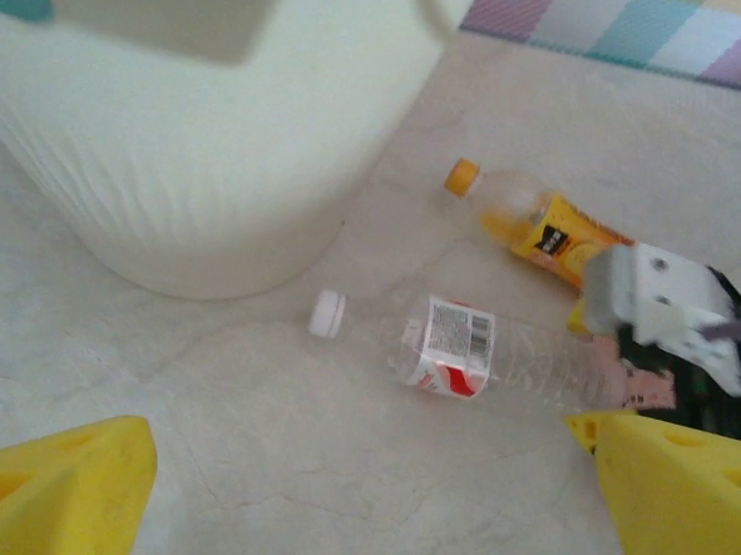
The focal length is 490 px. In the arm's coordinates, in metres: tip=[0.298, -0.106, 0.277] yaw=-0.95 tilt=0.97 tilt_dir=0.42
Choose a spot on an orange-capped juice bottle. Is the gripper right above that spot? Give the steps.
Orange-capped juice bottle: at (548, 232)
Spot straight below the gripper: (259, 494)
Error right in the image ≈ 0.203 m
Error up in the image ≈ 0.189 m
Image right, in the arm's axes = (cos(yaw), sin(yaw)) = (cos(-0.95), sin(-0.95)) = (0.582, -0.813)
Image up, in the arm's axes = (-sin(yaw), cos(yaw)) = (0.813, 0.582)
Move = error right × image right + error up × image up = 0.203 × (0.582, -0.813) + 0.189 × (0.813, 0.582) = (0.272, -0.055) m
Goal = tip + move = (0.298, -0.106) + (0.272, -0.055) = (0.570, -0.161) m
Distance to move = √(0.272² + (-0.055)²) = 0.278 m
Lined up (within 0.02 m)? 0.278 ≥ 0.02, so no
